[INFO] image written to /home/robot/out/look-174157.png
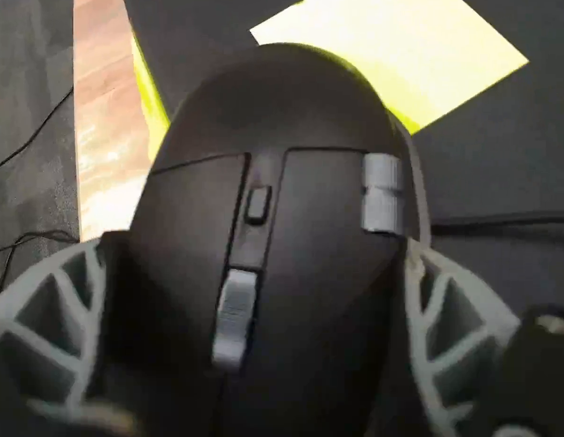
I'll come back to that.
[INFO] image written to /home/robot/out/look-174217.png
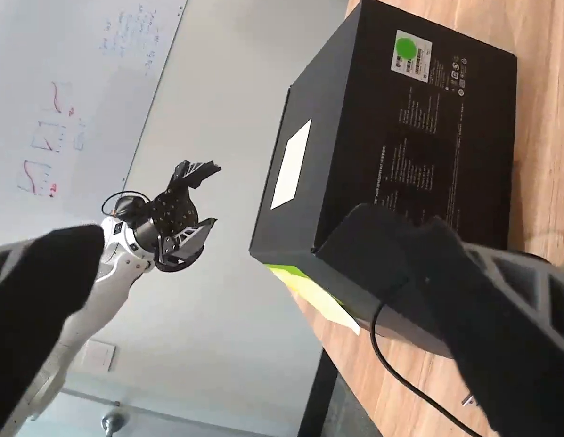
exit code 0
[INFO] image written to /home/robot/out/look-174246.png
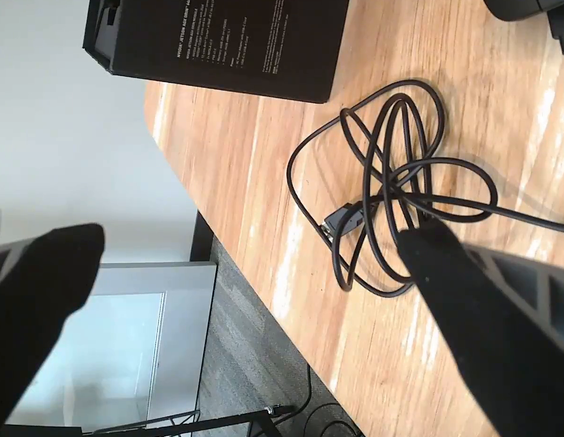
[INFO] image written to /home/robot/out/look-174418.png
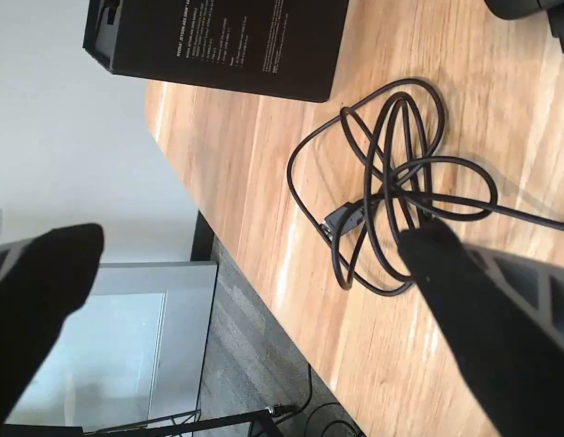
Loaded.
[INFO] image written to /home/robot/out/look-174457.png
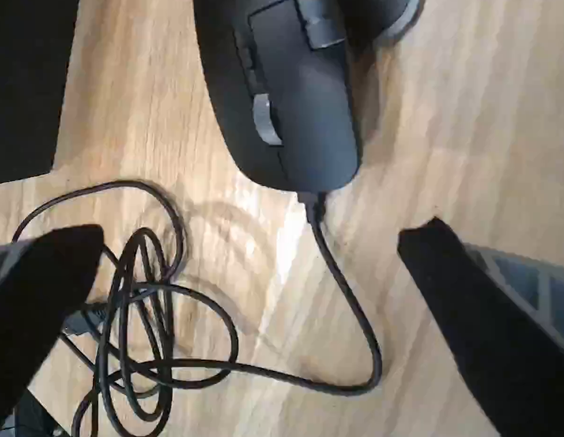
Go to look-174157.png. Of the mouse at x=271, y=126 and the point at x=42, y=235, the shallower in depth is the mouse at x=271, y=126.
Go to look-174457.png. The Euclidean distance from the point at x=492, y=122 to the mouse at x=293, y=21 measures 7.4 centimeters.
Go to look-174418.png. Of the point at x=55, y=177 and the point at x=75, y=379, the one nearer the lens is the point at x=55, y=177.
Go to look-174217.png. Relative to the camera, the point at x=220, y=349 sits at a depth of 223.8 centimeters.
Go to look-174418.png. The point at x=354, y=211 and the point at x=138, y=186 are 203.0 centimeters apart.
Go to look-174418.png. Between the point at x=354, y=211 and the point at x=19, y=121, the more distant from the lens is the point at x=19, y=121.
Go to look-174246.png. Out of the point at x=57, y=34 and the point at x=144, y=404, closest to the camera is the point at x=57, y=34.
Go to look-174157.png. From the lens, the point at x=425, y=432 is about 7.3 centimeters away.
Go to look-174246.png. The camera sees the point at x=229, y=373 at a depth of 227.7 centimeters.
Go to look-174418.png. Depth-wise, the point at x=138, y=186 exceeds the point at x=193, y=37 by 192.3 centimeters.
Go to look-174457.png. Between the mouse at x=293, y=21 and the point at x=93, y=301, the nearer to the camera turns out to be the mouse at x=293, y=21.
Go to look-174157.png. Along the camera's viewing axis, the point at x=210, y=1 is 19.1 centimeters out.
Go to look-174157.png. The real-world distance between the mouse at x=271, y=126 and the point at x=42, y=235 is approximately 133.0 centimeters.
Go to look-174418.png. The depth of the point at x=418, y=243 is 10.1 centimeters.
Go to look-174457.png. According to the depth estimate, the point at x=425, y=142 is 15.9 centimeters from the camera.
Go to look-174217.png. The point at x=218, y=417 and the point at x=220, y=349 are 32.3 centimeters apart.
